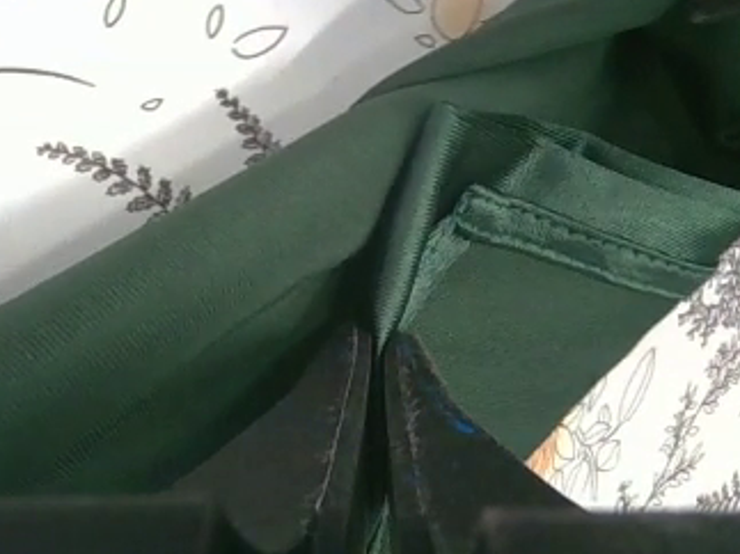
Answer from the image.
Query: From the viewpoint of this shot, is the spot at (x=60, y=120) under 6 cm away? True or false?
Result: False.
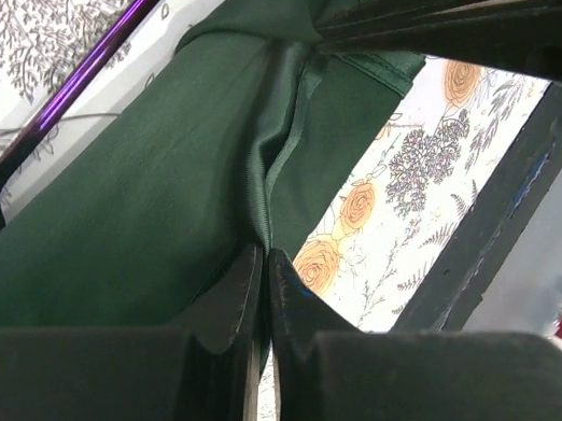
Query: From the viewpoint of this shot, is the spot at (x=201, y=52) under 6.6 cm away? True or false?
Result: False.
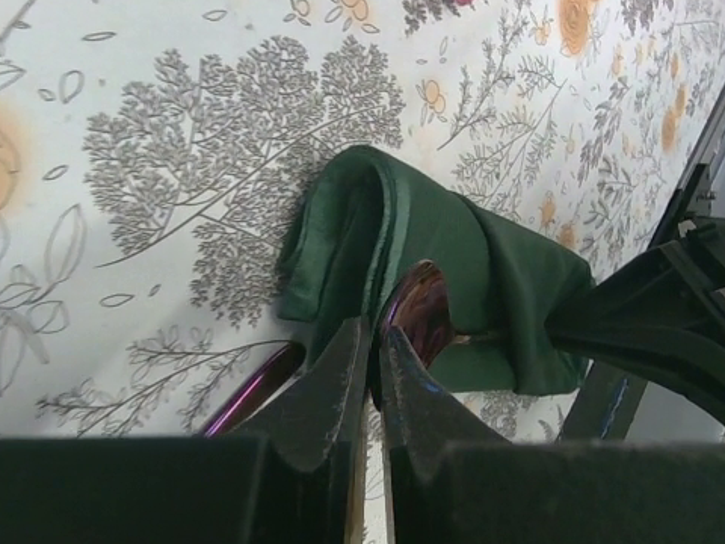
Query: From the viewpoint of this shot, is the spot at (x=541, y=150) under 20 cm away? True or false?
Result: False.
